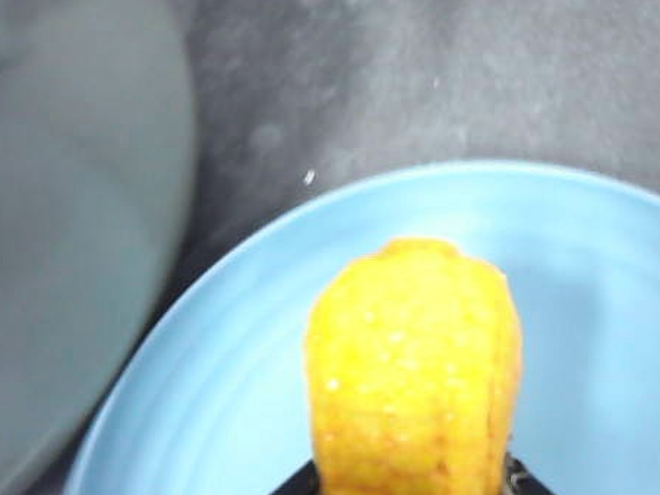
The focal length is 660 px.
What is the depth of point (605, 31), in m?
0.217
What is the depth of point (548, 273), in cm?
18.5
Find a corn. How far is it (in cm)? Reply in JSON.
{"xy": [416, 331], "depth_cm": 10.1}
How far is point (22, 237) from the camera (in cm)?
13.6
